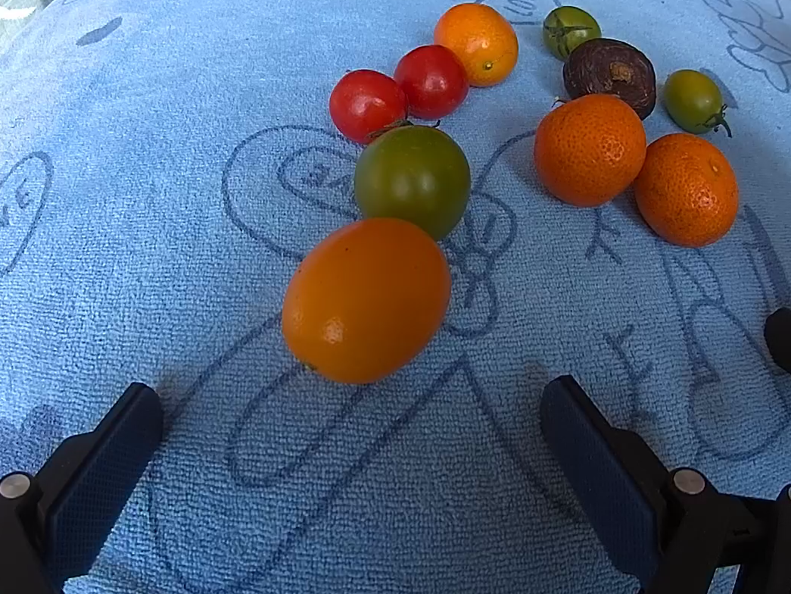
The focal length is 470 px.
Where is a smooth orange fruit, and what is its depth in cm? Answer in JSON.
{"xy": [365, 301], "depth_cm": 9.8}
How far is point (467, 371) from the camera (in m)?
0.116
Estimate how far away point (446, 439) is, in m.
0.105
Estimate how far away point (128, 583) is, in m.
0.082
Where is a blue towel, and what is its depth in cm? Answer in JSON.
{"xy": [323, 558], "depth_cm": 8.9}
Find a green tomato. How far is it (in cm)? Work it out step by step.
Pixel: (412, 174)
Edges: (359, 159), (468, 194)
Apparent size = √((468 - 359)² + (194 - 159)²) = 114 px
Real size ≈ 3.2 cm
Depth = focal length × real size / apparent size = 470 × 3.2 / 114 = 13.2 cm
